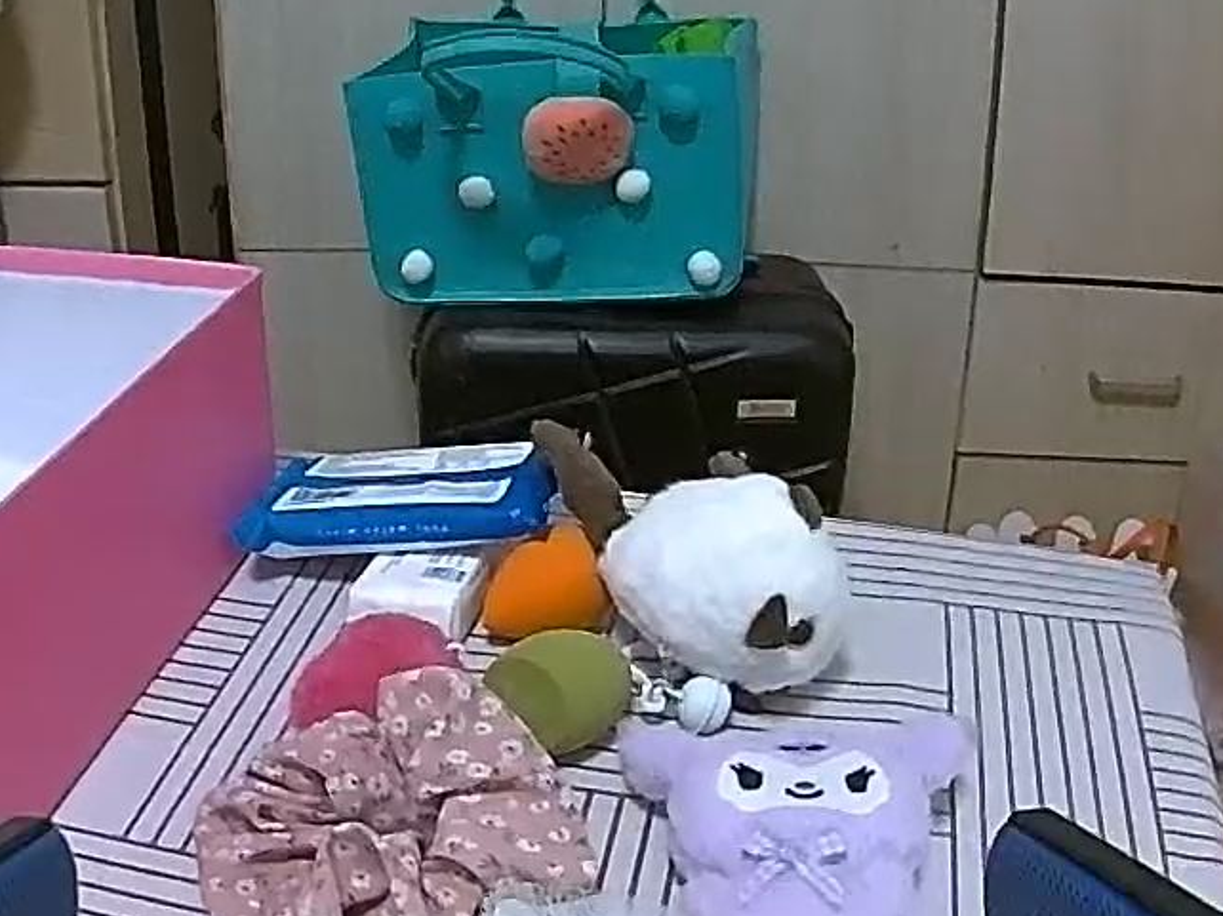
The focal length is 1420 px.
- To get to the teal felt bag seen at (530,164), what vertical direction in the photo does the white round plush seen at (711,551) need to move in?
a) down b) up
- b)
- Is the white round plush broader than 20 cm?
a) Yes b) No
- b)
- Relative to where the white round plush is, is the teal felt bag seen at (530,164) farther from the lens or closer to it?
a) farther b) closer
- a)
